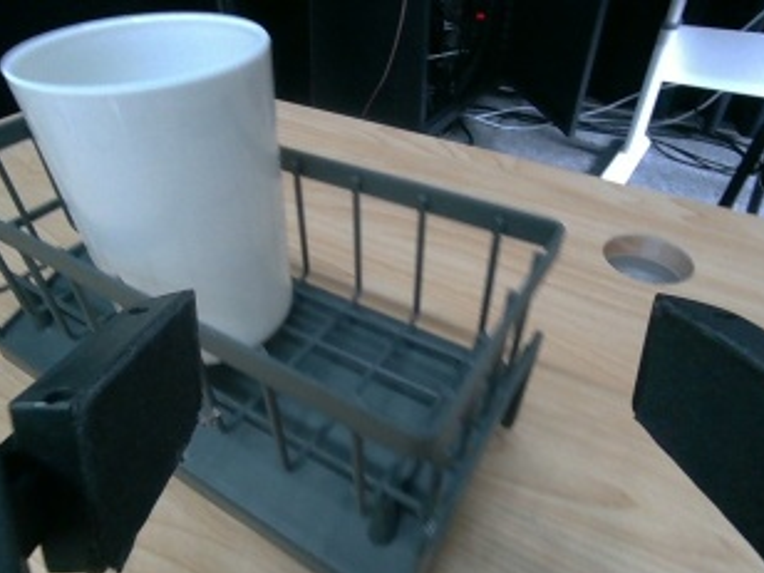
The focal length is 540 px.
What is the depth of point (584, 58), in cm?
141.5
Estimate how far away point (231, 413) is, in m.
0.209
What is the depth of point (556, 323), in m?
0.276
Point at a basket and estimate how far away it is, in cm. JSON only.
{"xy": [355, 410], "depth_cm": 11.4}
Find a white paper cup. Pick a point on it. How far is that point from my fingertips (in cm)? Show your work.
Where the fingertips would meet: pixel (406, 328), depth ≈ 11.2 cm
White paper cup: pixel (142, 90), depth ≈ 12.5 cm
Ahead = object depth − fingertip depth = 12.5 − 11.2 = 1.3 cm
Right of the fingertips ≈ -6.0 cm
Down from the fingertips ≈ -5.5 cm
Straight-line distance = √(ahead² + right² + down²) = √(1.3² + (-6.0)² + (-5.5)²) = 8.2 cm
